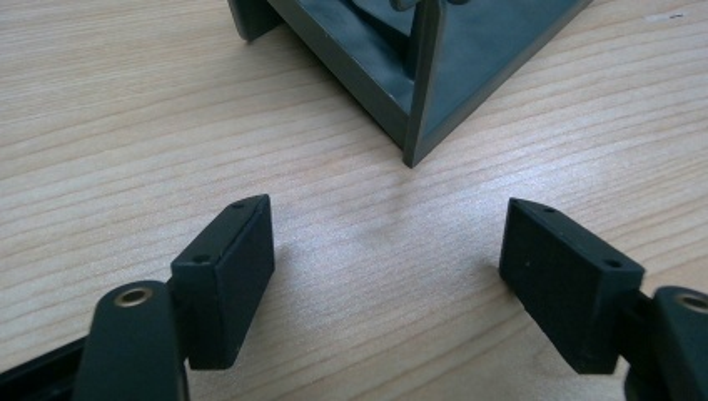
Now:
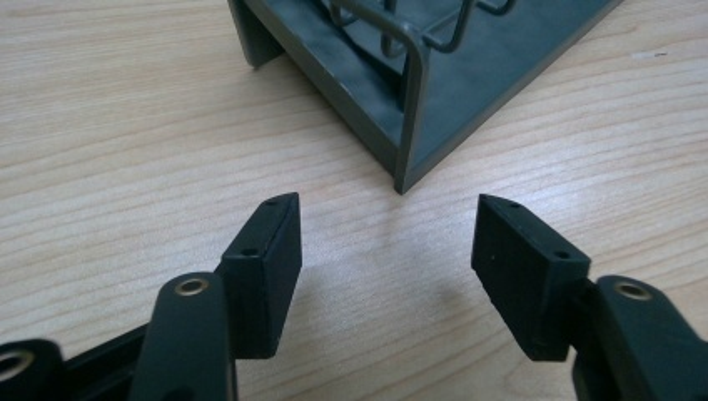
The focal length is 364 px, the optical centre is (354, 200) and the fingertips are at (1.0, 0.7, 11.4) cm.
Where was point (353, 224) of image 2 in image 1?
[360, 200]
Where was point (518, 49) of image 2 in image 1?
[528, 12]
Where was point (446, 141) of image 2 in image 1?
[456, 110]
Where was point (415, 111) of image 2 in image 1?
[428, 75]
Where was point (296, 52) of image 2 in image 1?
[294, 17]
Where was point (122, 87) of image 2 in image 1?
[106, 66]
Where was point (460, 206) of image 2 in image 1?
[474, 178]
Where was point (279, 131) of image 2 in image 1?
[278, 106]
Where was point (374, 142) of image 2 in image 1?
[381, 113]
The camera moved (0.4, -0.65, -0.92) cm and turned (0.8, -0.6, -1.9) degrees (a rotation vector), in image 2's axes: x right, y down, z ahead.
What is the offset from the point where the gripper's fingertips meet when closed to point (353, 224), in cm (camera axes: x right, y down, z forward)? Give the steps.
Same point in image 1: (360, 200)
Lens distortion: small
Corrected for the turn = (360, 200) rotated by (-0.8, 0.6, 1.9) degrees = (364, 205)
Shift in y = 205 - 224 = -19 px
Pixels from centre = 205 - 200 = 5 px
Depth = (focal length * move down - pixels from centre * move ahead) / shift = (364 * (-0.65) - 5 * (-0.92)) / (-19) = (-236.6 - (-4.6)) / (-19) = -232 / (-19) = 12.2 cm
Right of the camera = (x - centre x) * depth / focal length = (353 - 354) * 12.2 / 364 = 0.0 cm
Down from the camera = (y - centre y) * depth / focal length = (224 - 200) * 12.2 / 364 = 0.8 cm
Offset = (right, down, depth) - fingertips = (0.0, 0.8, 12.2) - (1.0, 0.7, 11.4) = (-1.0, 0.1, 0.8) cm
Between the fingers? maybe
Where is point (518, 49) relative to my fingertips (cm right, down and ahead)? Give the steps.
Same point in image 1: (528, 12)
Lens distortion: small
Corrected for the turn = (528, 12) rotated by (-0.8, 0.6, 1.9) degrees = (538, 23)
Shift in y = 23 - 49 = -26 px
Pixels from centre = 23 - 200 = -177 px
Depth = (focal length * move down - pixels from centre * move ahead) / shift = (364 * (-0.65) - (-177) * (-0.92)) / (-26) = (-236.6 - 162.84) / (-26) = -399.44 / (-26) = 15.4 cm
Right of the camera = (x - centre x) * depth / focal length = (518 - 354) * 15.4 / 364 = 6.9 cm
Down from the camera = (y - centre y) * depth / focal length = (49 - 200) * 15.4 / 364 = -6.4 cm
Offset = (right, down, depth) - fingertips = (6.9, -6.4, 15.4) - (1.0, 0.7, 11.4) = (5.9, -7.1, 4.0) cm
Between the fingers? no
